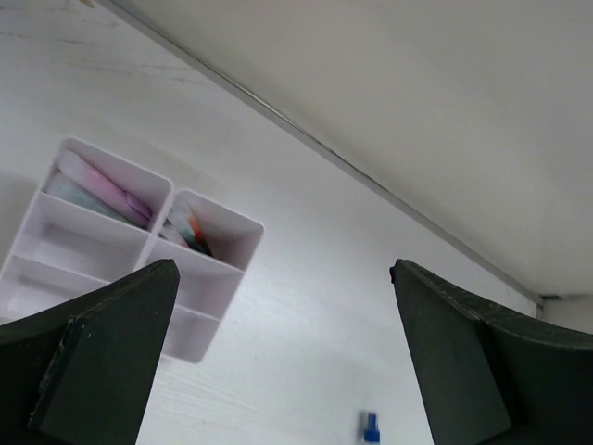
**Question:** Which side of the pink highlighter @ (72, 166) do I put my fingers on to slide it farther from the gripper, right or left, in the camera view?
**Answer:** right

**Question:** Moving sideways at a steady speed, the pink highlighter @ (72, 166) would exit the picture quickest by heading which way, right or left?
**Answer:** left

